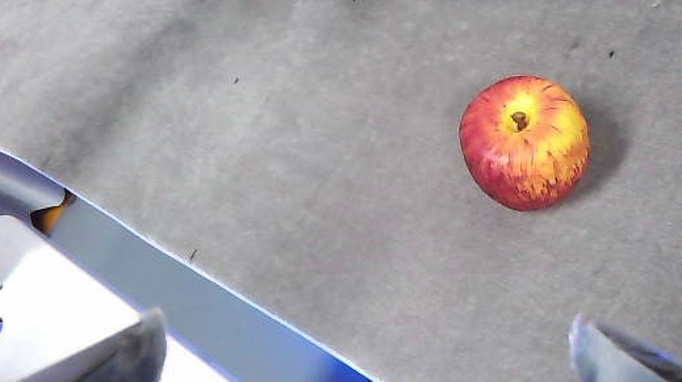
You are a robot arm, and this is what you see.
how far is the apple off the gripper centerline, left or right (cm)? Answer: right by 8.1
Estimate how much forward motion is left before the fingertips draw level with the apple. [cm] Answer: 19.1
